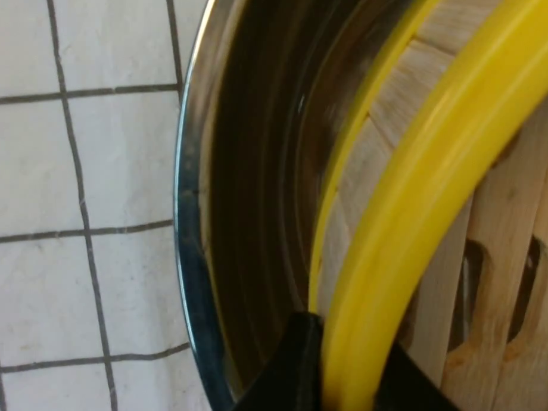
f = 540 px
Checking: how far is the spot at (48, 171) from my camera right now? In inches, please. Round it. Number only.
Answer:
8
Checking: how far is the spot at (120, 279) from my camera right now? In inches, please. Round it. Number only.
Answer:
8
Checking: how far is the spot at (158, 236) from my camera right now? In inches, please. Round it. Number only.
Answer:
8
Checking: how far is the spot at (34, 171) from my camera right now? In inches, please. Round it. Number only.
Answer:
8
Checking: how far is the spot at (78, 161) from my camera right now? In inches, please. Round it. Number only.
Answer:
8
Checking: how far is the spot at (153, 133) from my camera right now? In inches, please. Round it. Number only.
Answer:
8
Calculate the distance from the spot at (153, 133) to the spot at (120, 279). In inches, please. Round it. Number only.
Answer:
2
